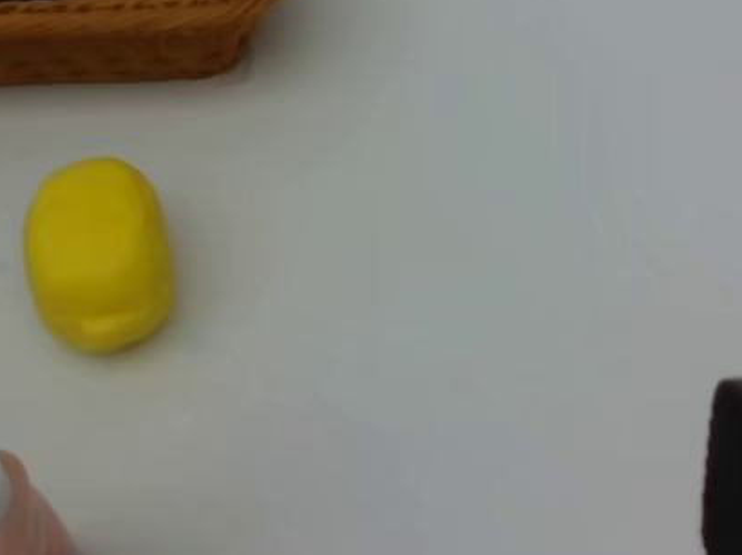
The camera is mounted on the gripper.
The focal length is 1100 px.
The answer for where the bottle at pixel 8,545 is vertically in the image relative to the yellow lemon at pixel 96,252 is down.
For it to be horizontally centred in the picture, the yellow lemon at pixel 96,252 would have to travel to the right.
